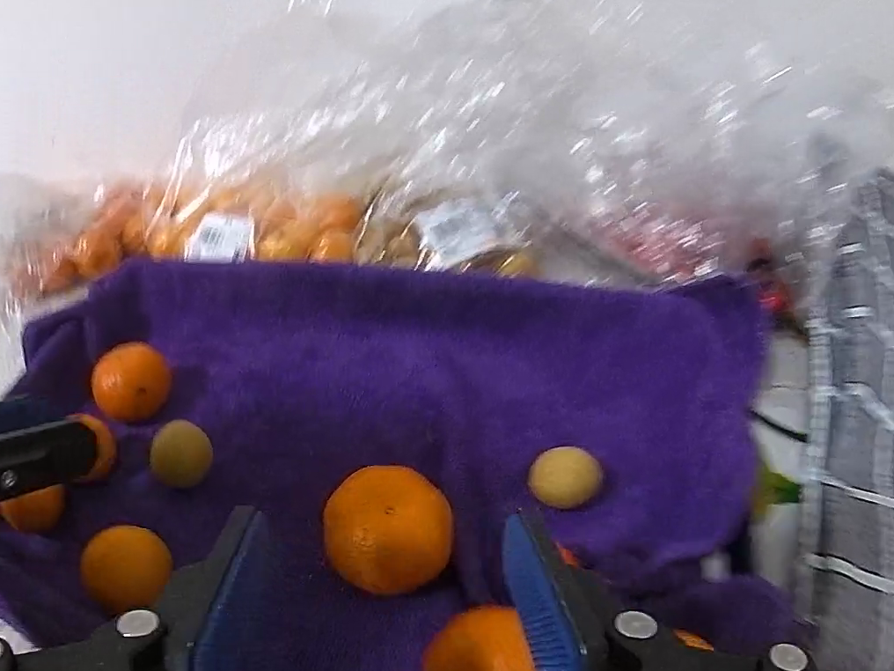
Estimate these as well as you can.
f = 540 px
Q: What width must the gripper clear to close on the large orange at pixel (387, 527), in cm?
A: 4
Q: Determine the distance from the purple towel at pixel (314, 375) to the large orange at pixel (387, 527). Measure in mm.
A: 119
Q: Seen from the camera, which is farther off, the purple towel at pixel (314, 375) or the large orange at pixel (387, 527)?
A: purple towel
